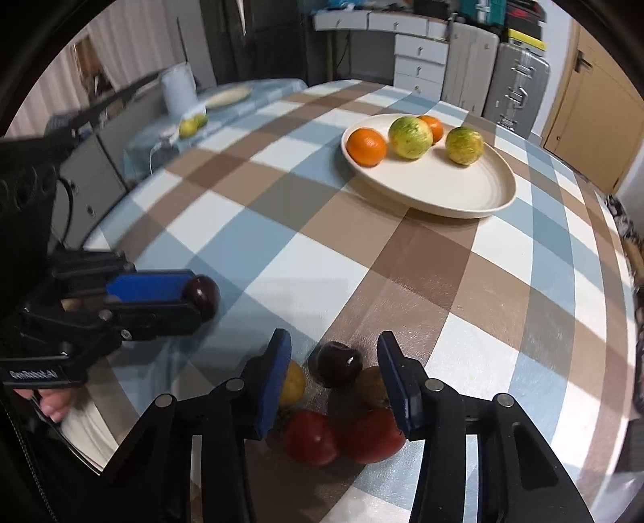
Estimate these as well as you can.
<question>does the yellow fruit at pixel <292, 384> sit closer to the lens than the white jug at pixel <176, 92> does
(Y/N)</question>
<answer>Y.</answer>
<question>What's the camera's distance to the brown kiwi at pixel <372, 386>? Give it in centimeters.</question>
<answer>Around 11.7 centimeters.</answer>
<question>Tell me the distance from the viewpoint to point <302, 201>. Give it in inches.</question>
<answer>That's 8.6 inches.</answer>
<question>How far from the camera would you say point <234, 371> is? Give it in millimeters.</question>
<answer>The camera is 141 millimeters from point <234, 371>.</answer>
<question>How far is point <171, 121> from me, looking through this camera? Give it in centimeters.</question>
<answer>Around 67.0 centimeters.</answer>
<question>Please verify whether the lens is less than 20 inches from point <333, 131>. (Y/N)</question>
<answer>Y.</answer>
